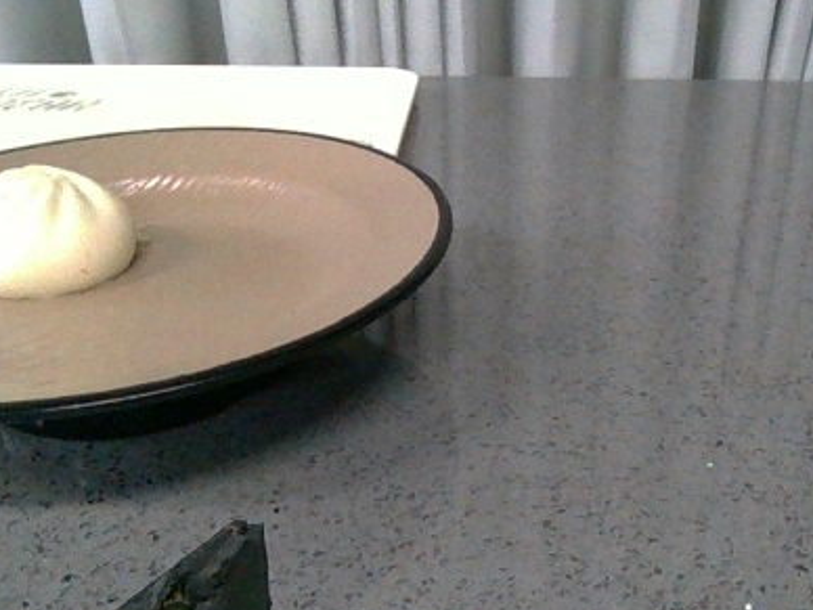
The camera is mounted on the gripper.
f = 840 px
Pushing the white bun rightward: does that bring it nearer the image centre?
yes
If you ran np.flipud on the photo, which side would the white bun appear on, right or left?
left
